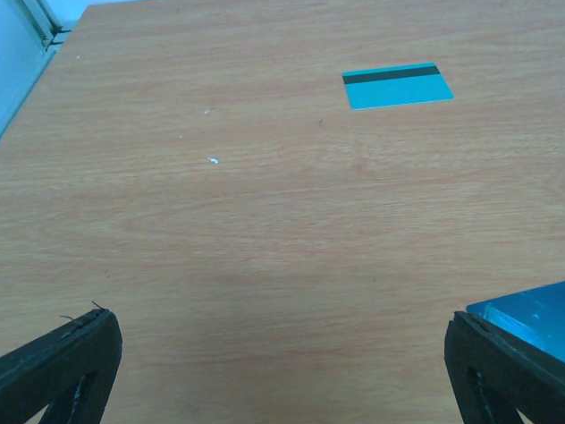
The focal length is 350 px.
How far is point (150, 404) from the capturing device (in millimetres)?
176

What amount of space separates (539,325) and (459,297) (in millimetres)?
39

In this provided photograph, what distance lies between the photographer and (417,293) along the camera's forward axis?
7.77 inches

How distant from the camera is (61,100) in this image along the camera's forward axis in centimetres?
34.2

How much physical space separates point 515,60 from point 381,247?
9.34 inches

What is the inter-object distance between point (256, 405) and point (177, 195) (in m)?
0.151

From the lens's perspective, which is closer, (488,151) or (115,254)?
(115,254)

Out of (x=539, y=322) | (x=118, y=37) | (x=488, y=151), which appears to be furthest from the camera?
(x=118, y=37)

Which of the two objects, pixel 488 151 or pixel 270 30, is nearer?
pixel 488 151

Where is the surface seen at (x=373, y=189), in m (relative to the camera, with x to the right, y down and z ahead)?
(0.063, -0.016, 0.243)

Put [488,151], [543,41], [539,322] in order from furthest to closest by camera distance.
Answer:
[543,41] → [488,151] → [539,322]

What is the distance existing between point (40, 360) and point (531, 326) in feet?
0.696

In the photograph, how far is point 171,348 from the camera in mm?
191

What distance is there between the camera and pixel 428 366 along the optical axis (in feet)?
0.575

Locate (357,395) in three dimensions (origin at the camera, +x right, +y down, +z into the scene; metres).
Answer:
(0.036, 0.090, 0.170)

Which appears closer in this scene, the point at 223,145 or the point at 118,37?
the point at 223,145

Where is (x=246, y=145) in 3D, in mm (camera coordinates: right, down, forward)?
(-29, -53, 280)

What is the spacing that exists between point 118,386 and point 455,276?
19.4 centimetres

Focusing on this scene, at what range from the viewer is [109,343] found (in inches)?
3.54

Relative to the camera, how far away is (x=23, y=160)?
295 mm

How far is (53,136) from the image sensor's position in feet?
1.017

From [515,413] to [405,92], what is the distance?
269 mm

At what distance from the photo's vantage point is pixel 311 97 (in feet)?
1.009
